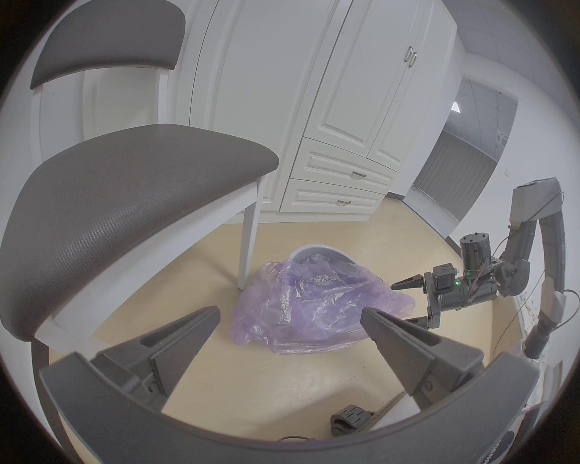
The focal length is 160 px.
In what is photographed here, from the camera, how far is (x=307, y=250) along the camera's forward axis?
0.392 m

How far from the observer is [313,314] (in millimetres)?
235

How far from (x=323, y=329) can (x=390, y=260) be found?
0.866 meters

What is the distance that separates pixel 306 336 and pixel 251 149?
0.983 feet

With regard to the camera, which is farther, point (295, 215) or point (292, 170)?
point (295, 215)

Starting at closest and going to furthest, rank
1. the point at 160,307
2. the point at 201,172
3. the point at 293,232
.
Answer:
the point at 201,172, the point at 160,307, the point at 293,232

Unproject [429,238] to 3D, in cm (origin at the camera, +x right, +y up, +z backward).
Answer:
(159.3, -6.7, -141.2)

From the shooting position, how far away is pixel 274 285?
0.261m

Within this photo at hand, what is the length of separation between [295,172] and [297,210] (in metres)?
0.219

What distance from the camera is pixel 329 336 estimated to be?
230 mm

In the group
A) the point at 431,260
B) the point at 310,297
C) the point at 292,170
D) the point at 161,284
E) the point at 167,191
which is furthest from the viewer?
the point at 431,260

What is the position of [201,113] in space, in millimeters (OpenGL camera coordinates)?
(-268, 361, -364)

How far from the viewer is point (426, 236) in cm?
142.5

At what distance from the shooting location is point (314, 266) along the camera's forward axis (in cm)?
31.4

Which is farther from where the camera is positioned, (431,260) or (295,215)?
(431,260)

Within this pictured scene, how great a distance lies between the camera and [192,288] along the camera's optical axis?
1.451ft

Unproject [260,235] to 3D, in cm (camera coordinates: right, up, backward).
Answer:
(-13.9, -1.3, -73.3)

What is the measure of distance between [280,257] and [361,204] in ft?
2.199

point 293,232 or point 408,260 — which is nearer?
point 293,232

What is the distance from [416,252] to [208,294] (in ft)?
4.677

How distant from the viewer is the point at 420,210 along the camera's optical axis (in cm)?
220.3

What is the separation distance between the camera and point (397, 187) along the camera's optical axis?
6.363 ft

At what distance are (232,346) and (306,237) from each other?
0.592 m
